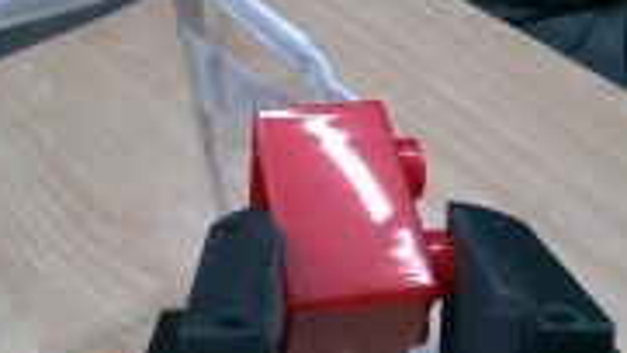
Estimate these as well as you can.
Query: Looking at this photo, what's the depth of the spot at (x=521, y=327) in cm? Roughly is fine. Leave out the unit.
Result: 7
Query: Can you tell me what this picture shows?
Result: A red toy building block sits between two black gripper fingers above a light wood-grain surface, with a clear plastic item behind it.
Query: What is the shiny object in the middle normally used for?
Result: It is a toy building block, normally used for stacking and joining with other blocks to build things.
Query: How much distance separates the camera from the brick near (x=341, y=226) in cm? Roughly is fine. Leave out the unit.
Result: 10
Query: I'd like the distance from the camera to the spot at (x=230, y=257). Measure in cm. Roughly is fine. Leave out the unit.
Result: 9
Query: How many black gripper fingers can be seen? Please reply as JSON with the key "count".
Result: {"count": 2}
